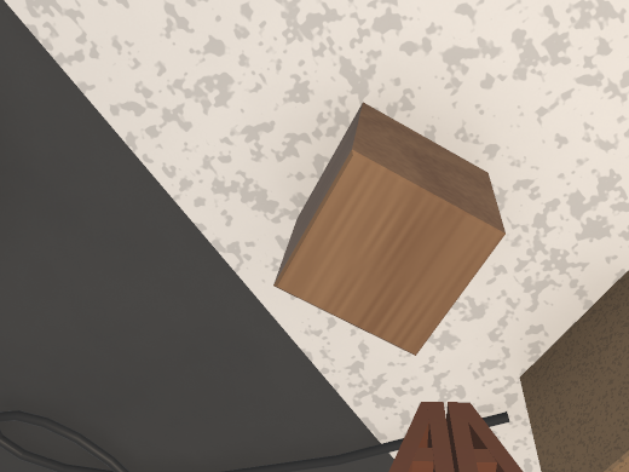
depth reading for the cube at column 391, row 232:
19.6 cm
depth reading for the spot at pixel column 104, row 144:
25.4 cm
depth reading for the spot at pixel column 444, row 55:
22.1 cm
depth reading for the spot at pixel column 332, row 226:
19.8 cm
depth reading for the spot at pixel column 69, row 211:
26.9 cm
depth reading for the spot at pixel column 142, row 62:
23.6 cm
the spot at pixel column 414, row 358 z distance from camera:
27.8 cm
